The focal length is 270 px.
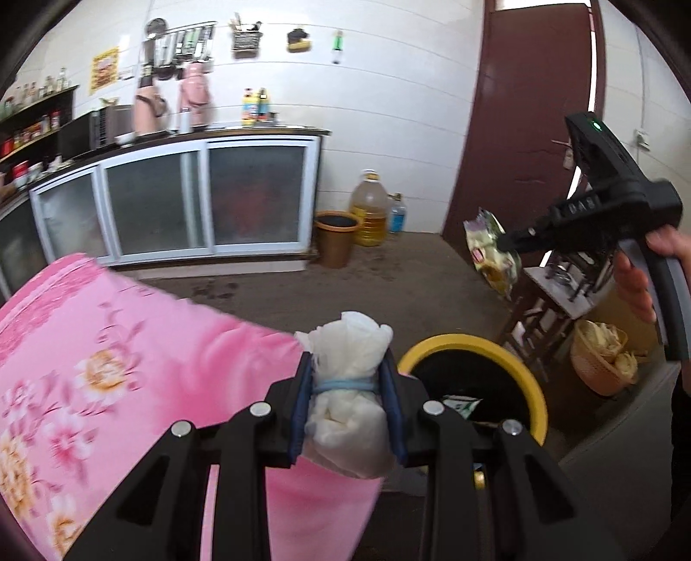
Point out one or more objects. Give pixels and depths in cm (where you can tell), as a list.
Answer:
- yellow-rimmed bin (524, 380): 37.2 cm
- brown door (526, 108): 100.4 cm
- wooden stool (557, 297): 75.3 cm
- large oil bottle (369, 207): 165.0 cm
- pink flowered table (108, 367)
- crumpled white tissue wad (345, 414): 9.1 cm

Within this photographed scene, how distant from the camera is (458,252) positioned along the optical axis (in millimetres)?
1918

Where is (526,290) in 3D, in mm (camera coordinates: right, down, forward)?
(749, -13, 917)

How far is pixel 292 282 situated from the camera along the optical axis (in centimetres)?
134.0

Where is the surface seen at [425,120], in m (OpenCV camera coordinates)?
(0.569, -1.236, 1.538)

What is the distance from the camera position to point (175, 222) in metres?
1.06

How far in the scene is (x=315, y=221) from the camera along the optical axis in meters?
1.39

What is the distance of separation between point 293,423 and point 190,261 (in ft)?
4.58

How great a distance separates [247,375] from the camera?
272 millimetres

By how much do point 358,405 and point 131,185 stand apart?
54.79 inches

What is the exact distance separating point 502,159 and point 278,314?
5.332 ft

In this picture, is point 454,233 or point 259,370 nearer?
point 259,370

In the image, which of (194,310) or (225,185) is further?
(225,185)

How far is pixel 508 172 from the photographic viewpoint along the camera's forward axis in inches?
51.61

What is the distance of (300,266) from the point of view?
55.67 inches

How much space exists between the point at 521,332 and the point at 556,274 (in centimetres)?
48.6

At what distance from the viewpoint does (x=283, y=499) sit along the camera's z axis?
170 mm

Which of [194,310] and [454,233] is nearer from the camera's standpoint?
[194,310]
